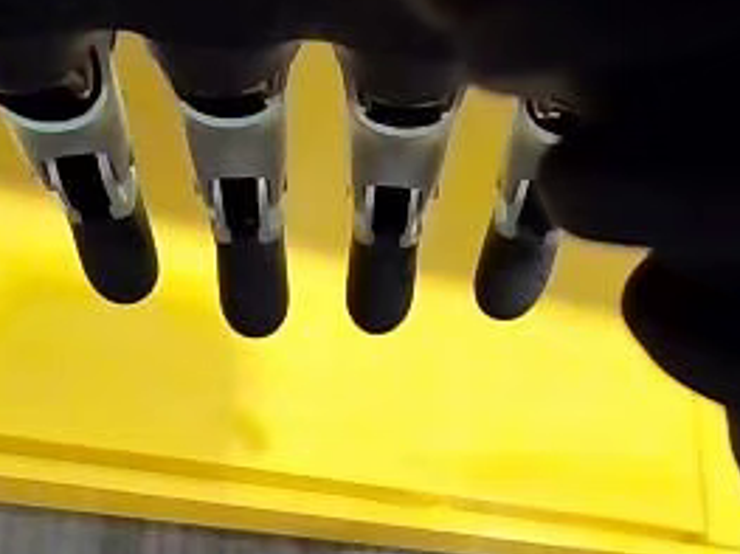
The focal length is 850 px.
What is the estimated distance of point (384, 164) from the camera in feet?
0.492

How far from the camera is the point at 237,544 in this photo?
581mm

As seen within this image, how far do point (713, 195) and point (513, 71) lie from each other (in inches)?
0.72

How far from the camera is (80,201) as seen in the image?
0.153m

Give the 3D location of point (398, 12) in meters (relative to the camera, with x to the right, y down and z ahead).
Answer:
(0.003, -0.026, 0.091)

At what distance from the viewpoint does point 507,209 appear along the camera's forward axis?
6.07 inches

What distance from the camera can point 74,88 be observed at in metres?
0.128

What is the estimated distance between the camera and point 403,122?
13.5 centimetres

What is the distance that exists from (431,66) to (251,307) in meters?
0.097

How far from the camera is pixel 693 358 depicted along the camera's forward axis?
0.240ft

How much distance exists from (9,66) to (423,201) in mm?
78

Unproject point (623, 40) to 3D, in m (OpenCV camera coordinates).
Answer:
(0.017, -0.015, 0.060)

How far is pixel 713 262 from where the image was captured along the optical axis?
0.066 meters

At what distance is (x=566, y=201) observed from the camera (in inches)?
2.89

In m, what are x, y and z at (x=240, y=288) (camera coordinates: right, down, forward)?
(-0.028, 0.003, 0.186)
